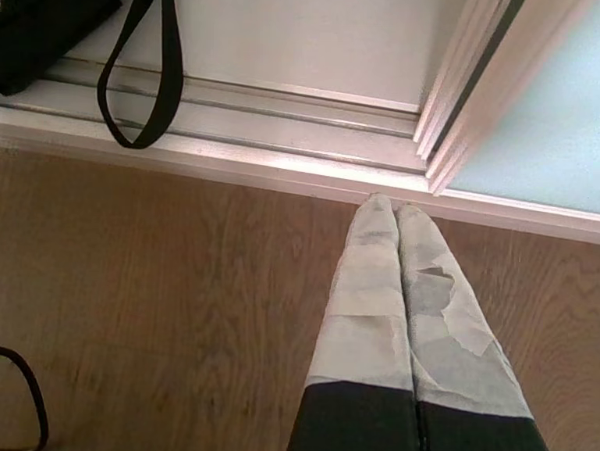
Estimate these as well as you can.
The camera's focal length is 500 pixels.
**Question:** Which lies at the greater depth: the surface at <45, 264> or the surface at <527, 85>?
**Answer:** I'd go with the surface at <45, 264>.

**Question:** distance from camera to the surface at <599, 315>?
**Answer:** Looks like 622 mm.

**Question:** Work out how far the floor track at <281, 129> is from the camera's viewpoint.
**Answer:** Looks like 604 mm.

